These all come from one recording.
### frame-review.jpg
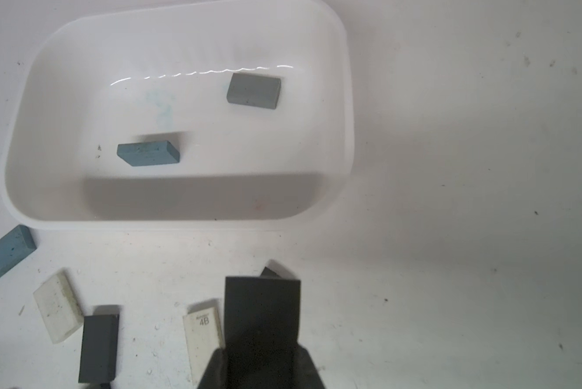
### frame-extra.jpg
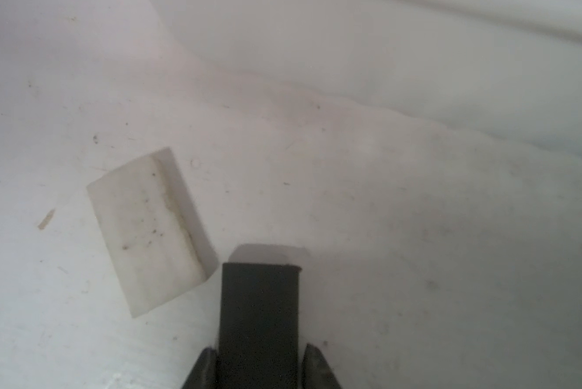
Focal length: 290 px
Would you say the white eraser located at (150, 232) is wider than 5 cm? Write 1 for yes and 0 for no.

0

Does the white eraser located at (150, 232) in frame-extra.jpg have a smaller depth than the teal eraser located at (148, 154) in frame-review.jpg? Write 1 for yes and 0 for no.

1

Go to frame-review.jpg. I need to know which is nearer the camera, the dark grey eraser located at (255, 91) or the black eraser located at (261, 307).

the black eraser

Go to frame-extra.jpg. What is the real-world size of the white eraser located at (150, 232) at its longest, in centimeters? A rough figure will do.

~4 cm

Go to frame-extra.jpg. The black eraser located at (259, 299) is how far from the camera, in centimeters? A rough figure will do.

~9 cm

